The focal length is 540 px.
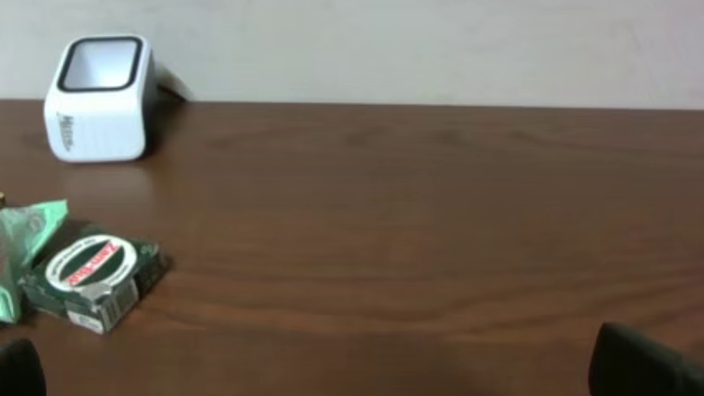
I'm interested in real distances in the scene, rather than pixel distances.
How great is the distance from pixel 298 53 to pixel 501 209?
27.9 centimetres

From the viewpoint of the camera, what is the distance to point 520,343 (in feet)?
1.04

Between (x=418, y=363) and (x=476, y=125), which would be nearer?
(x=418, y=363)

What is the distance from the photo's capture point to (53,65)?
0.58 metres

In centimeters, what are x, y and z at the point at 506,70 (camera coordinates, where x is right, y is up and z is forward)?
(16.3, 13.6, 58.5)

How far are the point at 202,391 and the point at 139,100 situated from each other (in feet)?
0.93

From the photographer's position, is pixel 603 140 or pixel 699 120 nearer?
pixel 603 140

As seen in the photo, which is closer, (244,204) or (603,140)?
(244,204)

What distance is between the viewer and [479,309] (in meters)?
0.34

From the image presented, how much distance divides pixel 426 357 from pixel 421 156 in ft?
0.77

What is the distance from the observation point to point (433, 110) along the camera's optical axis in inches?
23.26

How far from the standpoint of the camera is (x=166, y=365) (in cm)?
29.3

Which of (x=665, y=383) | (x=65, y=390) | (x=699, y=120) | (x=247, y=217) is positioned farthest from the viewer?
(x=699, y=120)

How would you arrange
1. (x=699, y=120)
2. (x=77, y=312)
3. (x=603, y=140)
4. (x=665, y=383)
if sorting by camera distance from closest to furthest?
1. (x=665, y=383)
2. (x=77, y=312)
3. (x=603, y=140)
4. (x=699, y=120)

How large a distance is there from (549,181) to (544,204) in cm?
3.9

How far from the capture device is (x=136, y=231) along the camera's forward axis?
0.39 m

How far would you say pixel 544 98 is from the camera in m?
0.60

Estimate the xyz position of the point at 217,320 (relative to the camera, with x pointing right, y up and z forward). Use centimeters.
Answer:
(-8.2, -7.5, 32.3)

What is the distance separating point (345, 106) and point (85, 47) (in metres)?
0.27

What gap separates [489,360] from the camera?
30.7 cm

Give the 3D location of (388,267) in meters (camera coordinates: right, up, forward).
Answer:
(0.024, -0.047, 0.369)

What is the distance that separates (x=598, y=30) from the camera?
0.56 metres

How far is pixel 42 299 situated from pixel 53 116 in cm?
20.3
